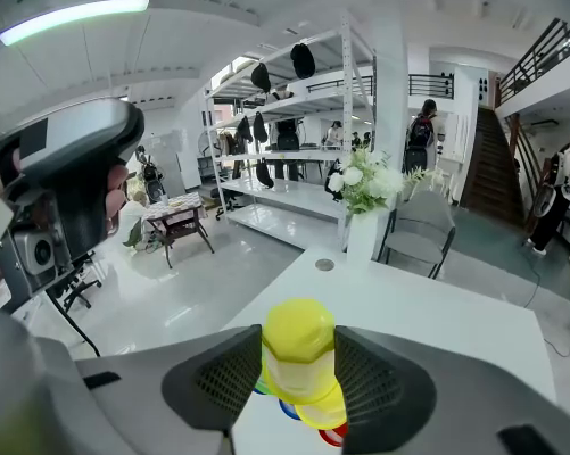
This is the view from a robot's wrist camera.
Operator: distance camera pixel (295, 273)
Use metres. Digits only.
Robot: 0.48
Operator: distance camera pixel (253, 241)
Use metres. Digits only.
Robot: 2.22
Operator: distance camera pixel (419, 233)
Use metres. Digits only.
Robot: 1.24
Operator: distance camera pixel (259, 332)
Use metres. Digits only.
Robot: 0.10
